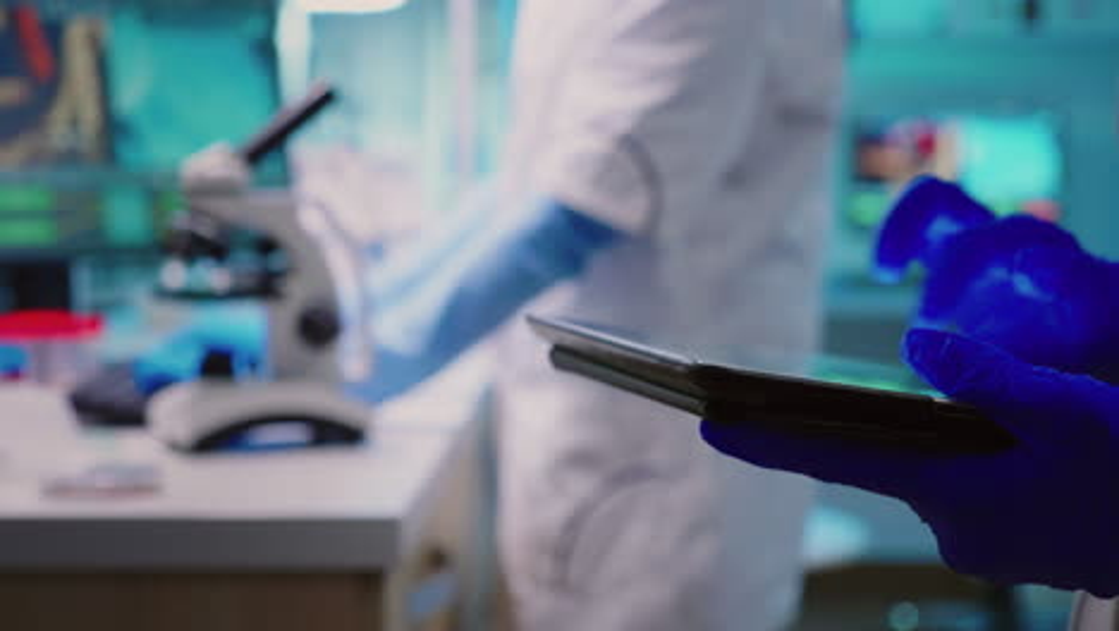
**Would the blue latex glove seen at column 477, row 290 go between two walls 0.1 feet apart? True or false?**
false

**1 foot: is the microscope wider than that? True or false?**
false

